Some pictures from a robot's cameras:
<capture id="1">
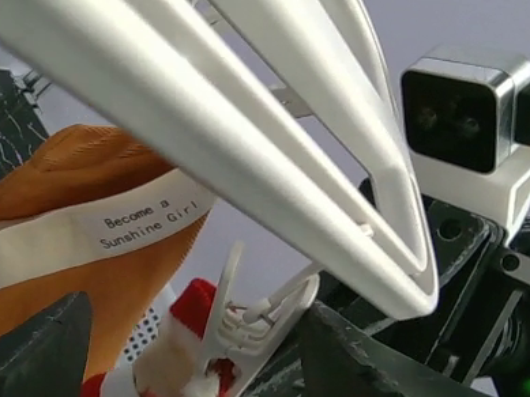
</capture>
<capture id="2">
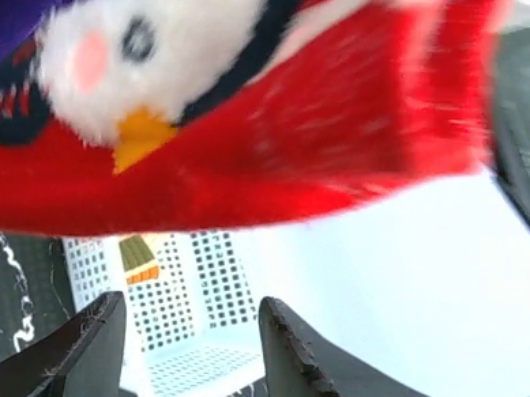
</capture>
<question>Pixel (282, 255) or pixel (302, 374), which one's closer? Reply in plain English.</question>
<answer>Pixel (302, 374), by the look of it.</answer>
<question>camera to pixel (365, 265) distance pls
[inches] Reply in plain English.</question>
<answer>Close to 30.9 in.</answer>
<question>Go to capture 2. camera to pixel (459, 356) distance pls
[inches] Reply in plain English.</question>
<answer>I'd estimate 29.2 in.</answer>
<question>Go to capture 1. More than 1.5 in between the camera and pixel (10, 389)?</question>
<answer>yes</answer>
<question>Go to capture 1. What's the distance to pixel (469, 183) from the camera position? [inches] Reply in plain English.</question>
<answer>It's about 9.0 in away.</answer>
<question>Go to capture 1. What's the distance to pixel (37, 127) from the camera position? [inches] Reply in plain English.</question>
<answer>I'd say 30.7 in.</answer>
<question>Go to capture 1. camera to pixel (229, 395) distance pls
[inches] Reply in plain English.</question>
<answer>It's 6.1 in away.</answer>
